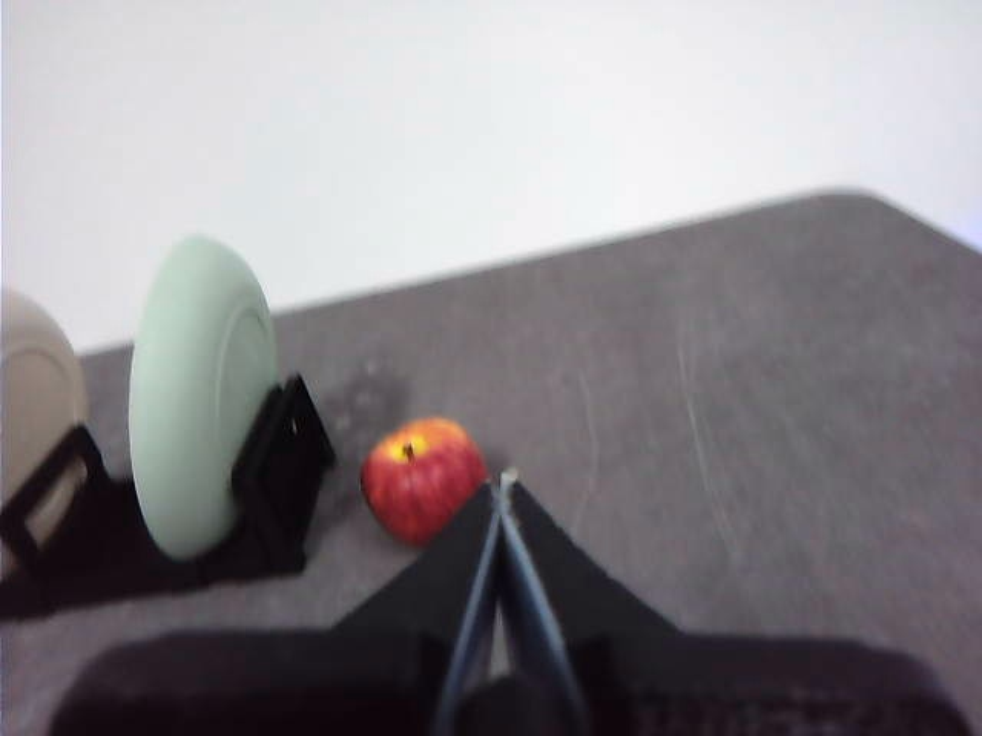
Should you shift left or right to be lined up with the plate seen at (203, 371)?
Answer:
Left.
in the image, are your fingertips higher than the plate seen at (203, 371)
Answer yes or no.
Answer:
No.
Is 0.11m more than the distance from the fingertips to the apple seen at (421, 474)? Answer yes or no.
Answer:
No.
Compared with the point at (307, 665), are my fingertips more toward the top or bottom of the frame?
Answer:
The fingertips are closer to the top edge than the point at (307, 665).
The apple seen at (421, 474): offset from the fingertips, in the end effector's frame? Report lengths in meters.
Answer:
It's 0.046m left, 0.128m down and 0.230m forward in the gripper's frame.
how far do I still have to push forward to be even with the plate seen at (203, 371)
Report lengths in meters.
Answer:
It's 0.221m.
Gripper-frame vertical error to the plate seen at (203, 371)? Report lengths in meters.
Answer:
The gripper's vertical error to the plate seen at (203, 371), expressed in its own frame, is 0.061m down.
